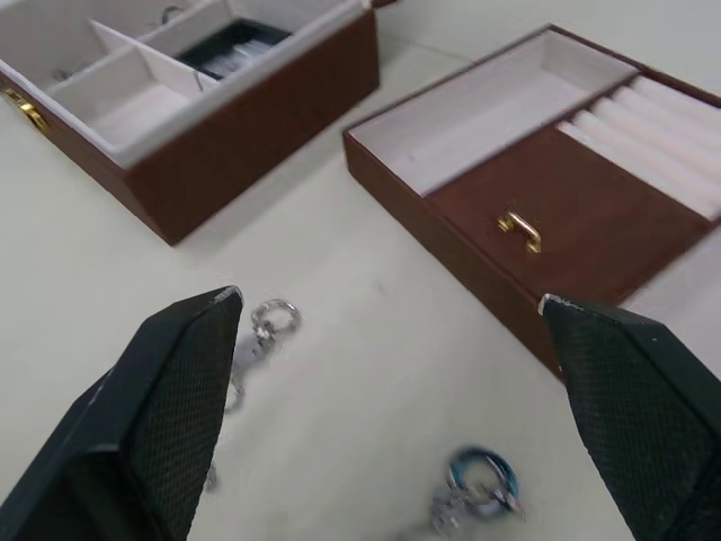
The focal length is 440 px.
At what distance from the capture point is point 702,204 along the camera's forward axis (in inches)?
7.19

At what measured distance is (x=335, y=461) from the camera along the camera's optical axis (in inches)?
6.36

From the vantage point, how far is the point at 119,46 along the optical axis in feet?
1.062

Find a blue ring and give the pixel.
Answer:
(481, 471)

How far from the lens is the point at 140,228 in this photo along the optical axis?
0.806 ft

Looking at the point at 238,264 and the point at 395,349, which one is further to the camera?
the point at 238,264

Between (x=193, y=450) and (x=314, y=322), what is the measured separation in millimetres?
124

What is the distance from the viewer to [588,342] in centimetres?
8.3

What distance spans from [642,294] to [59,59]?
412mm

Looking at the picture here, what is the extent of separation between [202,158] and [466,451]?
0.177 metres

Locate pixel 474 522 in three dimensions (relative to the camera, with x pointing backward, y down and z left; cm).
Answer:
(-14.5, 8.5, -3.9)

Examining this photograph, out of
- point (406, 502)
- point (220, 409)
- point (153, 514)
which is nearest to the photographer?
point (153, 514)

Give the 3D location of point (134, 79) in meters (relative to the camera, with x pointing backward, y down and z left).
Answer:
(-0.311, -0.134, 0.159)

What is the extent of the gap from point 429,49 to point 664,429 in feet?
1.010

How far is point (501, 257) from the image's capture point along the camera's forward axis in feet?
0.562

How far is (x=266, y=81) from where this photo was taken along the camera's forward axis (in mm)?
223

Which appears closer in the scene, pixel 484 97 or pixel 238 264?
pixel 238 264

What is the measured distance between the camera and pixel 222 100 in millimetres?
212
